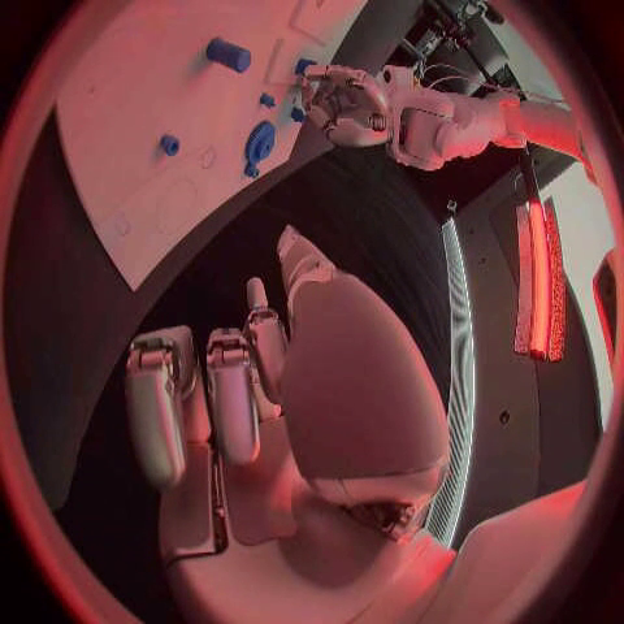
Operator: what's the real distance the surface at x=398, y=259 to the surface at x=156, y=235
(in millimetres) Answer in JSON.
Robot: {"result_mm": 1296}
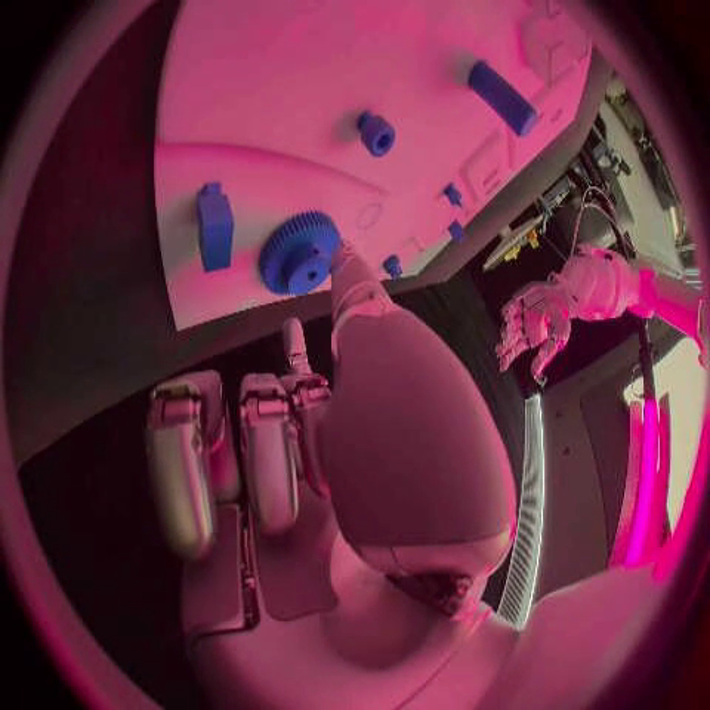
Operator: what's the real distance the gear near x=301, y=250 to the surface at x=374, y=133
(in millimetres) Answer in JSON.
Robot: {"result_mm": 73}
